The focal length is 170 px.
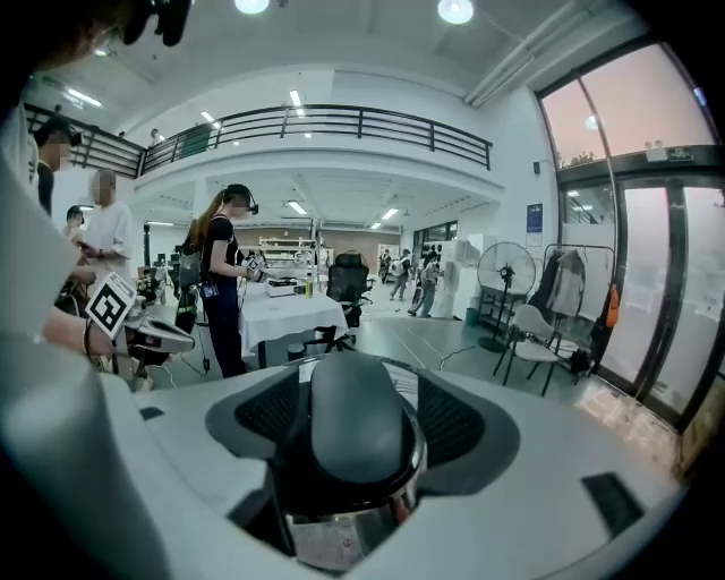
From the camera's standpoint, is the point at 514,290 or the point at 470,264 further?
the point at 470,264

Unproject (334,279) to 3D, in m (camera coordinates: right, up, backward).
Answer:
(-0.299, 0.090, -2.070)

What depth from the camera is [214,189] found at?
3099 mm

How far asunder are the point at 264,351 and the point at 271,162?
8.755ft

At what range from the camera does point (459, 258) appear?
3296 millimetres

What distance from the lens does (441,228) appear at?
201.91 inches

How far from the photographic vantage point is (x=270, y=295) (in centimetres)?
127.4

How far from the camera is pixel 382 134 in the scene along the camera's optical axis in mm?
2313

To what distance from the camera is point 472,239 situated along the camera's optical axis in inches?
119.25

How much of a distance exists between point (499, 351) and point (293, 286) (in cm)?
263.3

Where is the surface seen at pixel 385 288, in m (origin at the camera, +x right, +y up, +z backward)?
(0.823, -0.053, -5.279)

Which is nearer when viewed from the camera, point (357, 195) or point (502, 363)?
point (502, 363)

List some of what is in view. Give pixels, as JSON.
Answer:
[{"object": "lid handle", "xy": [354, 436]}]

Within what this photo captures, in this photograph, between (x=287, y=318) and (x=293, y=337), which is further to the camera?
(x=293, y=337)

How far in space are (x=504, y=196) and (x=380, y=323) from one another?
329.6 cm

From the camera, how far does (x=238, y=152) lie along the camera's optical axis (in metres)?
1.93

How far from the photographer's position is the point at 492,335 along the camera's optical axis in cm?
233.7

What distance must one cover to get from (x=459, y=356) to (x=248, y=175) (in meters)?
4.09
